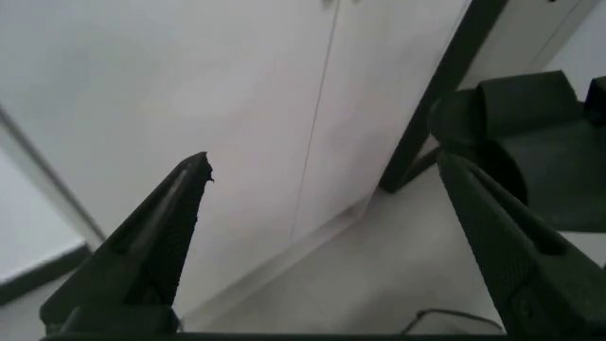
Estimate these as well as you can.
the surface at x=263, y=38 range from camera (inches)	13
